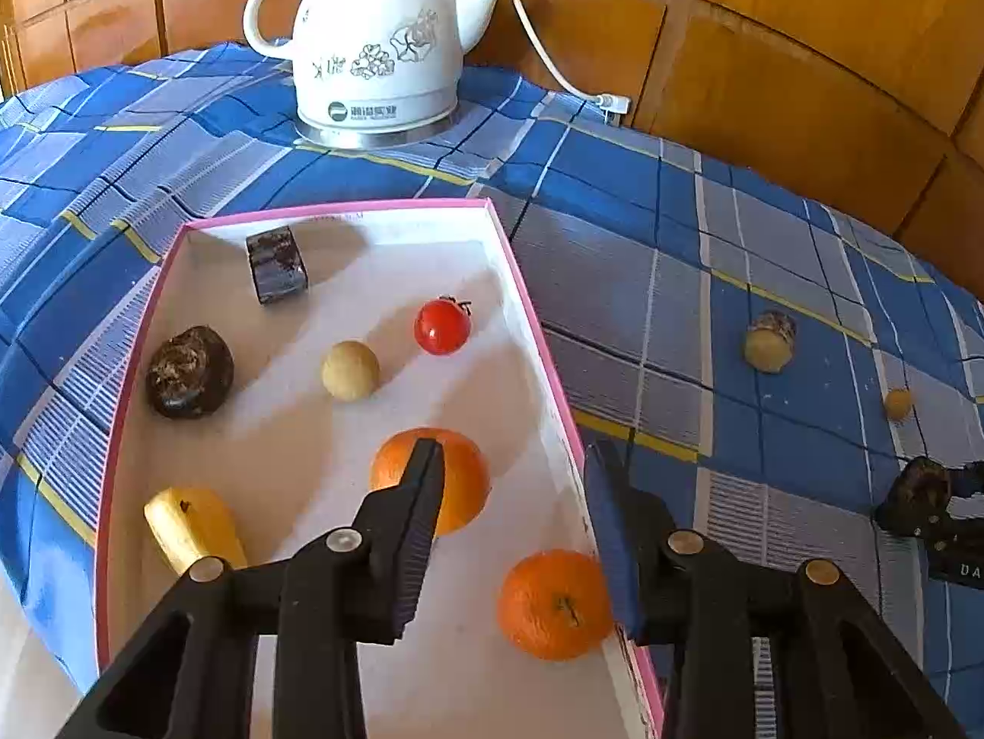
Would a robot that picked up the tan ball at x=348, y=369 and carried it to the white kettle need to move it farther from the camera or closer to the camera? Farther.
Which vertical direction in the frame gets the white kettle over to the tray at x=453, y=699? Down.
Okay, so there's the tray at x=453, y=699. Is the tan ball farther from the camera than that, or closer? Farther.
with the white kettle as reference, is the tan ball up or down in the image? Down.
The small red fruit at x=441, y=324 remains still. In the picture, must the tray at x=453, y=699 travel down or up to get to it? Up.
